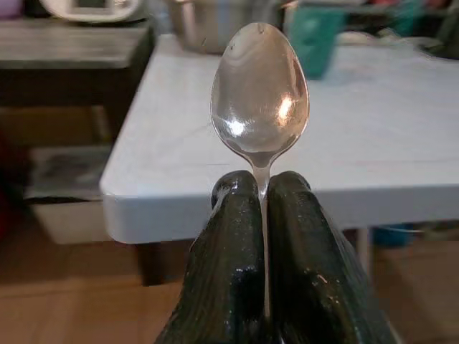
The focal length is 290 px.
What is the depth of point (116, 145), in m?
0.237
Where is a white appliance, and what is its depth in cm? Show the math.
Location: (87, 11)
Edge pixels: (49, 11), (146, 11)
Size in pixels = 146 − 49 = 97 px
Physical size ≈ 26.0 cm
Depth = focal length × physical size / size in pixels = 290 × 26.0 / 97 = 77.7 cm
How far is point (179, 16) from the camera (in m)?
0.553
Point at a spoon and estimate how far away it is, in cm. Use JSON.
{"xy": [260, 97], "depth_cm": 11.4}
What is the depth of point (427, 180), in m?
0.220
